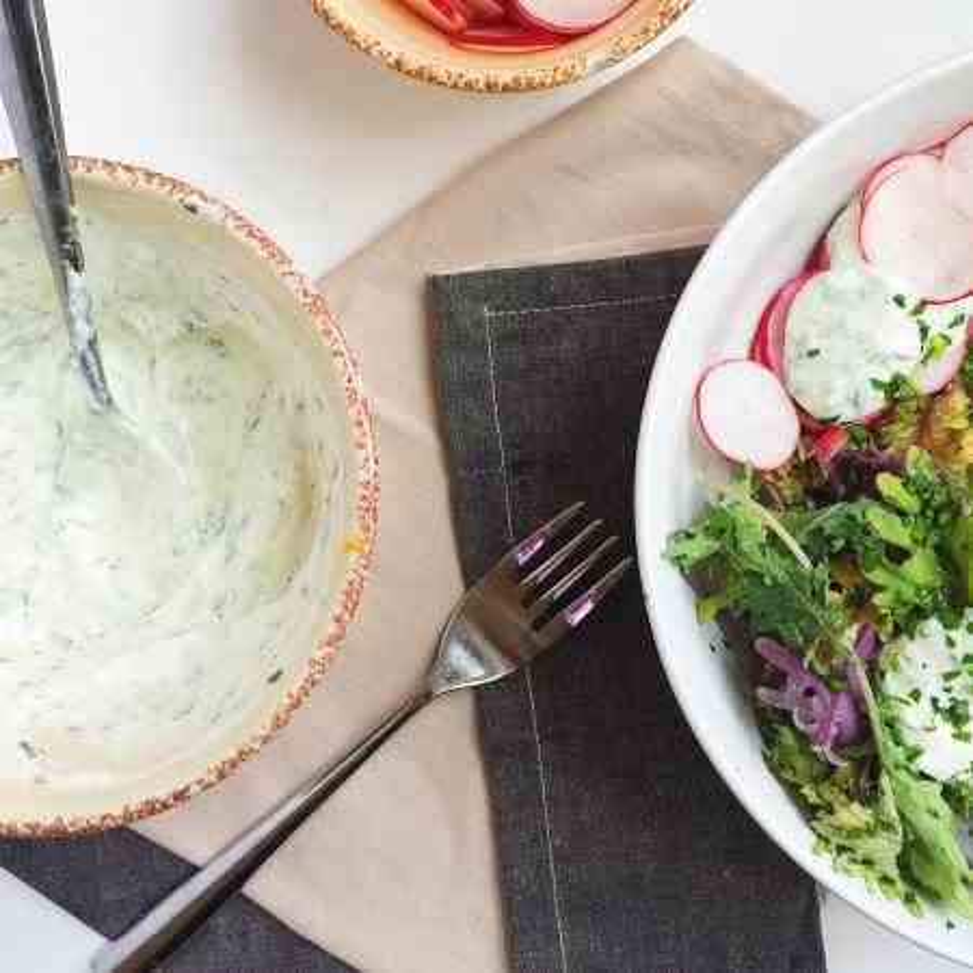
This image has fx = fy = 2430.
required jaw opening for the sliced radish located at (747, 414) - 1.3 in
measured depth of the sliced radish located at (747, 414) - 26.0 in
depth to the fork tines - 26.9 in
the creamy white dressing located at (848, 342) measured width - 1.5 in
